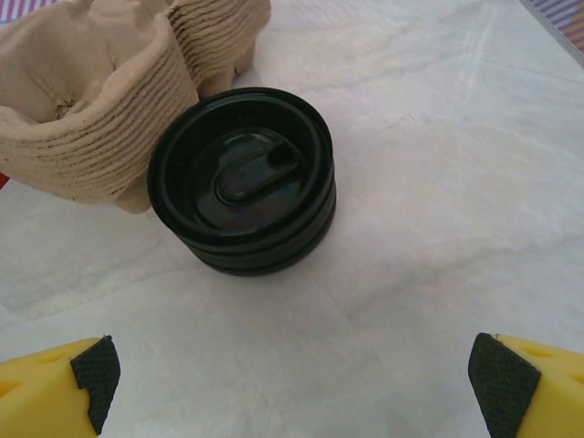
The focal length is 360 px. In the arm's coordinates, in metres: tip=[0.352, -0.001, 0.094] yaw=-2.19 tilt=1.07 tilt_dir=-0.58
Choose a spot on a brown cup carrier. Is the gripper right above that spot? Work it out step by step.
Brown cup carrier: at (61, 88)
Spot straight below the gripper: (306, 404)
Gap right in the image ~ -0.138 m
Gap up in the image ~ 0.163 m
Image right, in the arm's axes = (cos(yaw), sin(yaw)) = (cos(-2.19), sin(-2.19)) = (-0.580, -0.814)
Image up, in the arm's axes = (-sin(yaw), cos(yaw)) = (0.814, -0.580)
Move = gap right * image right + gap up * image up = -0.138 * (-0.580, -0.814) + 0.163 * (0.814, -0.580) = (0.213, 0.018) m
New position = tip + move = (0.352, -0.001) + (0.213, 0.018) = (0.565, 0.017) m
Length of the move = sqrt(0.213**2 + 0.018**2) = 0.214 m
Lined up (within 0.02 m)? 0.214 >= 0.02, so no
